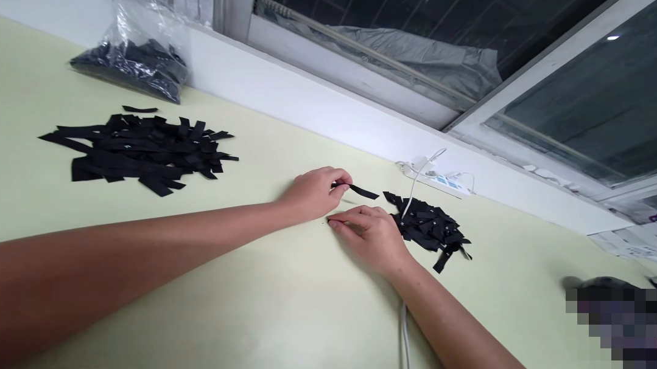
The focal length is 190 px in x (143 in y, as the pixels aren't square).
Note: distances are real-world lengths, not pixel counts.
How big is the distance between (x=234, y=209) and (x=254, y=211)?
2.0 cm

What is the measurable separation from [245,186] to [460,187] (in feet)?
2.042

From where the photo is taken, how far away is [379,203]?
0.425 metres

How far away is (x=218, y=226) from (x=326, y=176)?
148mm

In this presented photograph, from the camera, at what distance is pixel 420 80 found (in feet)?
2.154

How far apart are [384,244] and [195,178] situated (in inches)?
11.28

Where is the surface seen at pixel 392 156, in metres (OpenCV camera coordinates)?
(0.192, -0.111, 0.588)

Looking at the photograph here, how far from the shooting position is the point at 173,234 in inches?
6.23

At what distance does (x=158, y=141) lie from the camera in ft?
0.921

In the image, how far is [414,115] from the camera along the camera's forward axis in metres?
0.604

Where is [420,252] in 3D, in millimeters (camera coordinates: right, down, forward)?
(163, 161, 350)

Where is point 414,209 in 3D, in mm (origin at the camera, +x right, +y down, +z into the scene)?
(177, 70, 406)

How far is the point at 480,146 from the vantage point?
0.621m

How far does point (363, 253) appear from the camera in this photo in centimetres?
25.6

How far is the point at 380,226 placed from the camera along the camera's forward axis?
255 millimetres

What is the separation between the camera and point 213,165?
30.8cm
